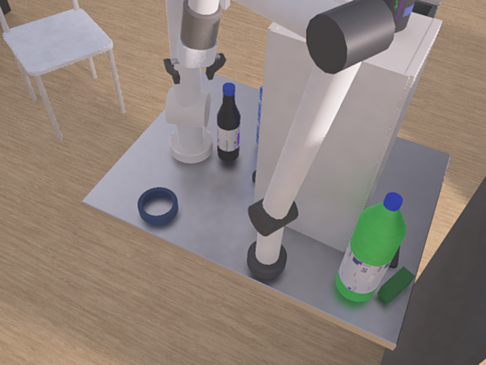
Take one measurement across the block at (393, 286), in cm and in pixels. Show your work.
Real size ≈ 8.6 cm
Edge pixels: (382, 297), (410, 271)
Size in pixels = √((410 - 382)² + (297 - 271)²) = 38 px
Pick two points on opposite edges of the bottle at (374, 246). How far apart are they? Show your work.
Real size ≈ 8.5 cm
Edge pixels: (352, 235), (393, 256)
Size in pixels = √((393 - 352)² + (256 - 235)²) = 46 px
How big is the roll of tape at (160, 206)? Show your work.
Real size ≈ 9.7 cm
Edge pixels: (137, 206), (178, 206)
Size in pixels = 178 - 137 = 41 px
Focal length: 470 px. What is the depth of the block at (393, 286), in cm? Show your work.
Depth = focal length × real size / size in pixels = 470 × 8.6 / 38 = 106.4 cm
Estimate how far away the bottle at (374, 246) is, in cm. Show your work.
Depth = focal length × real size / size in pixels = 470 × 8.5 / 46 = 86.8 cm
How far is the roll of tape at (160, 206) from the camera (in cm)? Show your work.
Depth = focal length × real size / size in pixels = 470 × 9.7 / 41 = 111.2 cm
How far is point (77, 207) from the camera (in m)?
2.306
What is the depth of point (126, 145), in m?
2.575
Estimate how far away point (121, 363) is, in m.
1.842
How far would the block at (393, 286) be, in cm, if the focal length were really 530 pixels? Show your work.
Depth = focal length × real size / size in pixels = 530 × 8.6 / 38 = 119.9 cm
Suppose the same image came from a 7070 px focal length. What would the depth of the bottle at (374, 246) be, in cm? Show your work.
Depth = focal length × real size / size in pixels = 7070 × 8.5 / 46 = 1306.4 cm
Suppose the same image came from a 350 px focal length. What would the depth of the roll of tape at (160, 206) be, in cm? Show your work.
Depth = focal length × real size / size in pixels = 350 × 9.7 / 41 = 82.8 cm
